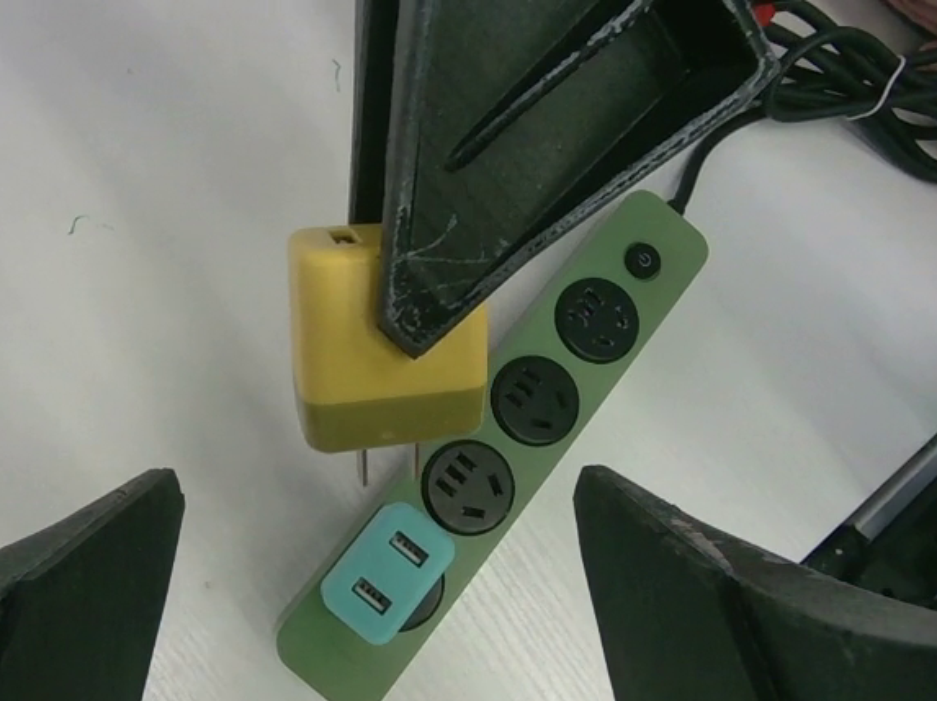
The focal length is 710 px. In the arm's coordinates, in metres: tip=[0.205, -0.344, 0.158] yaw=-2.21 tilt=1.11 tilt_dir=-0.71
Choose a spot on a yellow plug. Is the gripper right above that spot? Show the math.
Yellow plug: at (383, 399)
Where the gripper would land: (329, 518)
Error right in the image ≈ 0.000 m
Error up in the image ≈ 0.016 m
Image right, in the arm's axes = (cos(yaw), sin(yaw)) = (cos(-2.21), sin(-2.21)) = (-0.597, -0.803)
Image up, in the arm's axes = (-sin(yaw), cos(yaw)) = (0.803, -0.597)
Move = error right × image right + error up × image up = 0.000 × (-0.597, -0.803) + 0.016 × (0.803, -0.597) = (0.013, -0.010) m
Target = tip + move = (0.205, -0.344) + (0.013, -0.010) = (0.218, -0.354) m
Length of the move = √(0.013² + (-0.010)²) = 0.016 m
Lined up (within 0.02 m)? 0.016 < 0.02, so yes
